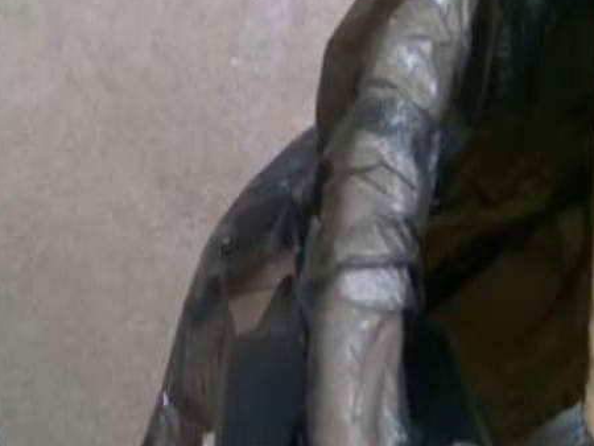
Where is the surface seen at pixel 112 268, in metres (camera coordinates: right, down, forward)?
(-0.163, 0.031, 0.567)

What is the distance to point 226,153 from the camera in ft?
2.046

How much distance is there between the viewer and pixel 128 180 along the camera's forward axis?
0.608m

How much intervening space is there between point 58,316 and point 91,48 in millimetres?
236

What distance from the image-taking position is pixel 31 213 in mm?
591

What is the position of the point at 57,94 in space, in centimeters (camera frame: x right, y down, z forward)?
(-24.1, -9.6, 65.0)

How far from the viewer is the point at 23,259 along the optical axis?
56.9 cm

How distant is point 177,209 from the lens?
59.6 centimetres

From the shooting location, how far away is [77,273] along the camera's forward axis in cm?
56.5

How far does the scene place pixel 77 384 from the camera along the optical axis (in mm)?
519

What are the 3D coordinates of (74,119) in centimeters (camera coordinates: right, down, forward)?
(-22.0, -7.6, 63.7)

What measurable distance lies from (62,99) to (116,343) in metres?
0.219

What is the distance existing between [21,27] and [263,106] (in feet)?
0.895

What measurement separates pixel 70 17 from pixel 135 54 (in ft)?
0.279

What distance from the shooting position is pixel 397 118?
0.408 feet

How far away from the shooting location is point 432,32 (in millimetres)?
131
